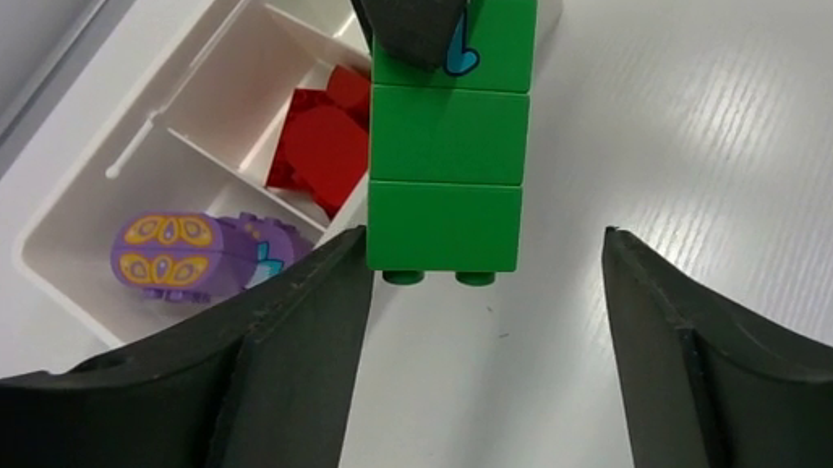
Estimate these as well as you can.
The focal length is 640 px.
Q: If someone said the purple lego @ column 180, row 256 is nearer the camera than the green lego @ column 495, row 62, would they be wrong or right?
A: wrong
Q: Scanning the image column by column from left to right, which do you reach first, the green lego @ column 495, row 62 or the purple lego @ column 180, row 256?
A: the purple lego
Q: Suppose the gripper picks items starting from the bottom of the frame and working up. Which of the green brick @ column 427, row 227 or the green lego @ column 495, row 62 does it pick first?
A: the green brick
Q: After spinning the image a half circle, would the purple lego @ column 180, row 256 lie left or right of centre?
A: right
Q: If we cropped this photo down to only its right half, would the part of the white tray @ column 188, row 143 still be in it?
A: no
Q: Between saying the white tray @ column 188, row 143 is on the photo's right and saying it is on the photo's left, which is accurate, the first or the second?
A: the second
